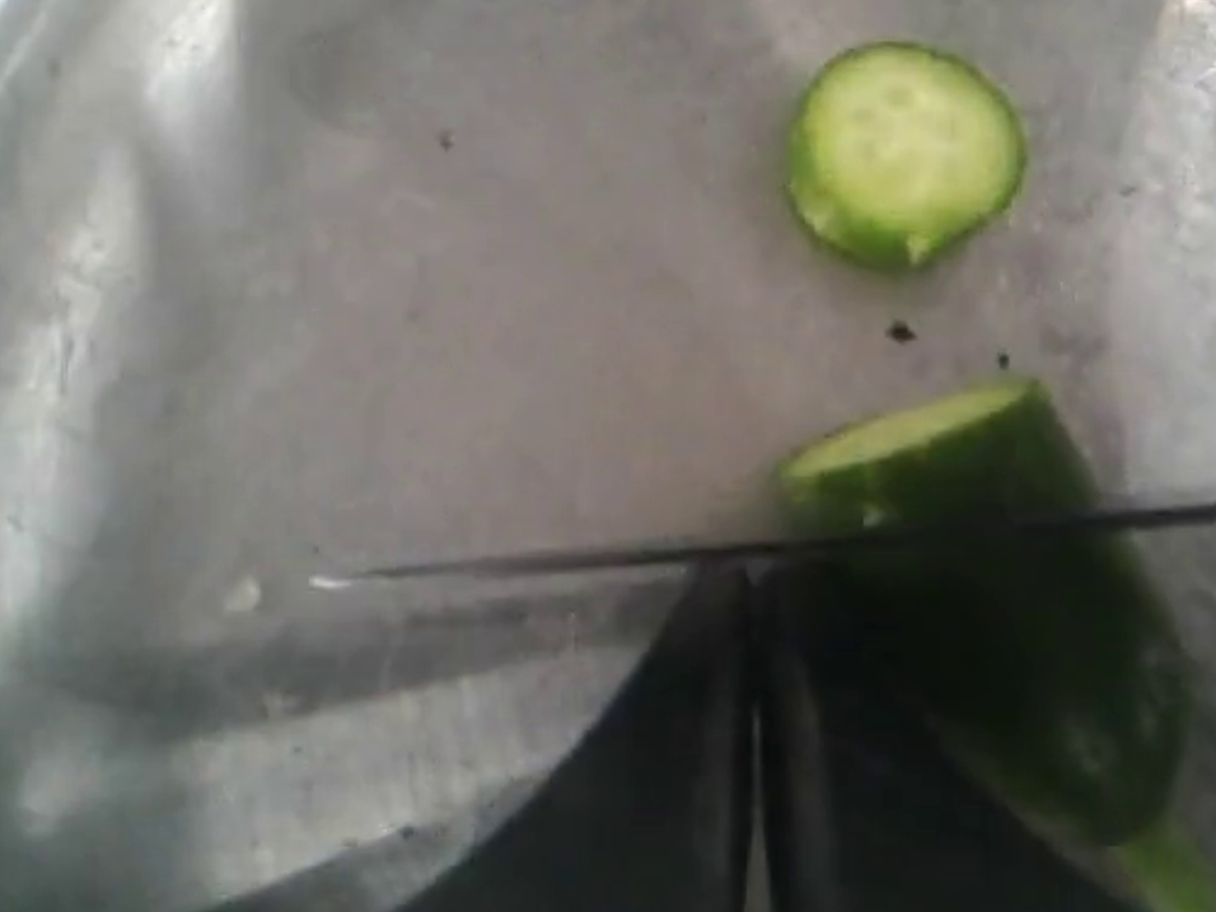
Q: Suppose the vegetable at (905, 142) and a cup placed at the exact middle of the image trade positions. Which way does the cup travel, left or right?
A: Right.
Q: On which side should I place a label so it sits over the vegetable at (905, 142), left or right?
A: Right.
